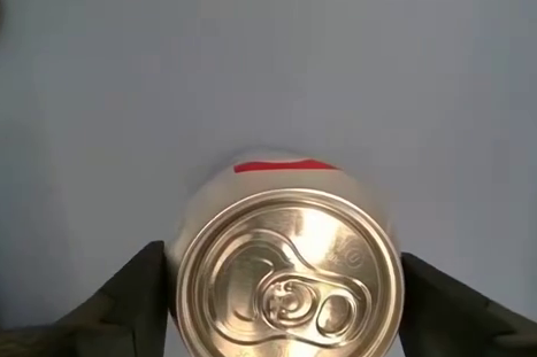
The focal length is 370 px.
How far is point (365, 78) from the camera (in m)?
0.187
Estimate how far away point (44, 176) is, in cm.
18.3
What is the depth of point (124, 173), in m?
0.185
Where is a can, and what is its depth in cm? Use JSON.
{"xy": [283, 254], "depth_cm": 8.4}
